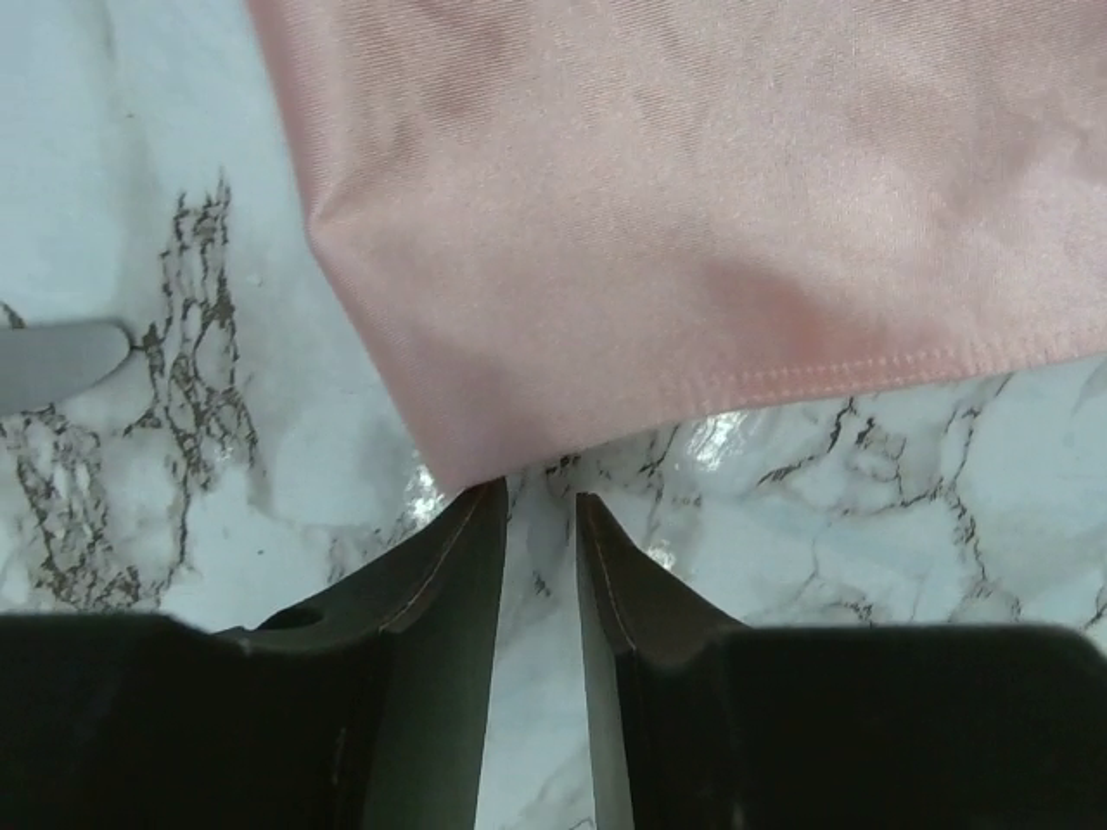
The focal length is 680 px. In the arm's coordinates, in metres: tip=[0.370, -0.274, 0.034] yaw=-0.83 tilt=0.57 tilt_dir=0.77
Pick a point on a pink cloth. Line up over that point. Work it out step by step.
Pink cloth: pixel (601, 220)
Where the gripper would land: (531, 488)
Error right in the image ≈ 0.015 m
Error up in the image ≈ 0.061 m
Image right, in the arm's axes = (cos(yaw), sin(yaw)) = (cos(-0.83), sin(-0.83)) = (0.675, -0.738)
Image up, in the arm's axes = (-sin(yaw), cos(yaw)) = (0.738, 0.675)
Move = error right · image right + error up · image up = 0.015 · (0.675, -0.738) + 0.061 · (0.738, 0.675) = (0.055, 0.030) m
Target = tip + move = (0.370, -0.274) + (0.055, 0.030) = (0.425, -0.244) m
Distance to move = √(0.055² + 0.030²) = 0.063 m
Lined up before moving (within 0.02 m)? 0.063 ≥ 0.02, so no
